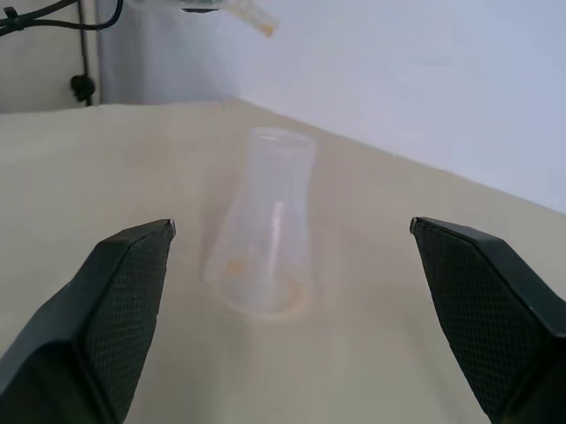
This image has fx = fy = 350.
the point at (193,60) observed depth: 83.2 cm.
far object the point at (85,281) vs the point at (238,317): The point at (238,317).
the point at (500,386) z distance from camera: 6.5 cm.
